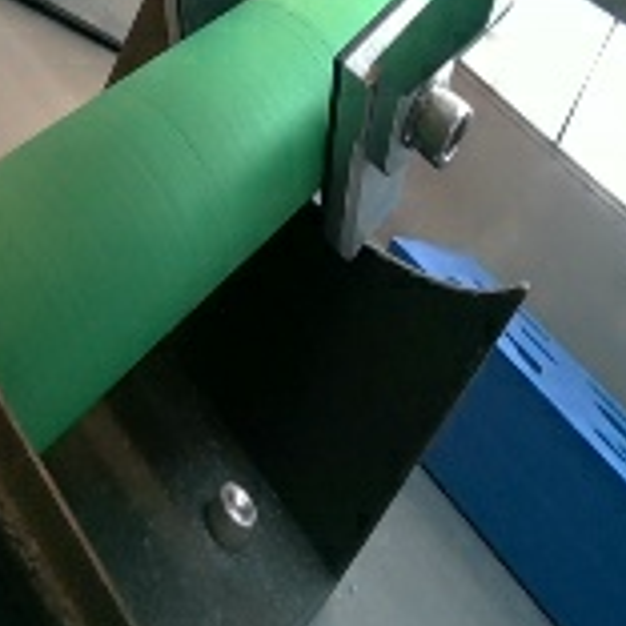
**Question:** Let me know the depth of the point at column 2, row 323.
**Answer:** The camera is 9 centimeters from the point at column 2, row 323.

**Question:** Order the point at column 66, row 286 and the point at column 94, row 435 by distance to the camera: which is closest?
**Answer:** The point at column 66, row 286, I think.

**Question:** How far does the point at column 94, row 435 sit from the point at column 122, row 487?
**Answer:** Roughly 1 centimeter.

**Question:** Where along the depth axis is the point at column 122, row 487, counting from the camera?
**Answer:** It's 12 centimeters away.

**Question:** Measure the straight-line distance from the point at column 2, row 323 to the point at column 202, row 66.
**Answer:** They're about 5 centimeters apart.

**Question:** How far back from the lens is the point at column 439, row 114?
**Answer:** Estimated at 11 centimeters.

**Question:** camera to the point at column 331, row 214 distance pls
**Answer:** 13 centimeters or so.

